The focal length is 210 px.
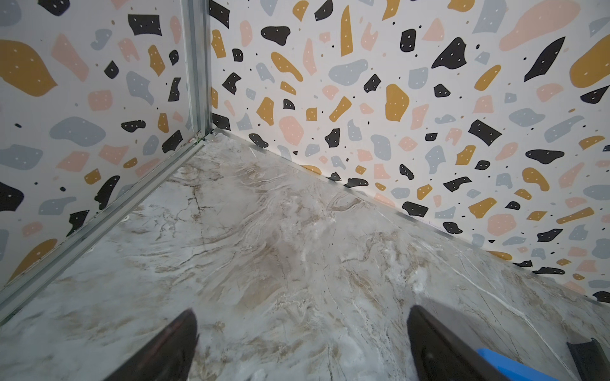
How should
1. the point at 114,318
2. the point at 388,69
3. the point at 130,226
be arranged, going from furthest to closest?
the point at 388,69, the point at 130,226, the point at 114,318

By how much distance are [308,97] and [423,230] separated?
14.19 inches

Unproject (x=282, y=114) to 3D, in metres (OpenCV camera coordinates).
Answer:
(-0.039, -0.167, 0.448)

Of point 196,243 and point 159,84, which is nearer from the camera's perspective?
point 196,243

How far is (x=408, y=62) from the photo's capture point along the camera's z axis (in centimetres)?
33.6

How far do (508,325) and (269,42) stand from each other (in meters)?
0.630

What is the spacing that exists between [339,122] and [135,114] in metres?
0.353

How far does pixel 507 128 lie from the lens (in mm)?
356

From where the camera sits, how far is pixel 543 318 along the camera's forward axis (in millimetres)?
412

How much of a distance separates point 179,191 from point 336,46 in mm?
341

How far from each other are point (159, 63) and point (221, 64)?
0.110 meters

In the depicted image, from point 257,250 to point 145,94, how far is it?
0.298 meters

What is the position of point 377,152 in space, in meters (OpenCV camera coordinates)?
(0.159, -0.092, 0.444)

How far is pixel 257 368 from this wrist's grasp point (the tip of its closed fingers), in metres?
0.203

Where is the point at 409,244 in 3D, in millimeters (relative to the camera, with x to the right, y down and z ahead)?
(220, 85, 433)

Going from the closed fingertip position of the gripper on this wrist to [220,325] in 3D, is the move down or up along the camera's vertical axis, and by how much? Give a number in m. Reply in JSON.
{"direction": "down", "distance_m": 0.091}

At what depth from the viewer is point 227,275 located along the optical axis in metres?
0.295

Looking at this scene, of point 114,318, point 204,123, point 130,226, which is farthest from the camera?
point 204,123

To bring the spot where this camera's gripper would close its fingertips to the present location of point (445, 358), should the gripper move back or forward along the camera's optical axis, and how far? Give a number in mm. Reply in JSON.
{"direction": "back", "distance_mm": 25}

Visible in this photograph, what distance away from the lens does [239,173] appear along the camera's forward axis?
0.420 meters

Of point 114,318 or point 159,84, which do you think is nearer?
point 114,318

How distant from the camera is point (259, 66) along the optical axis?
0.400m

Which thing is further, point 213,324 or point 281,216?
point 281,216

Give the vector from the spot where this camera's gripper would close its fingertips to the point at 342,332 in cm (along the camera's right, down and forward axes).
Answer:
(5.7, 11.8, 19.8)

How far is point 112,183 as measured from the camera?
34.9 centimetres

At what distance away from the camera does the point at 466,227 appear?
1.635ft

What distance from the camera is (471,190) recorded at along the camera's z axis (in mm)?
439
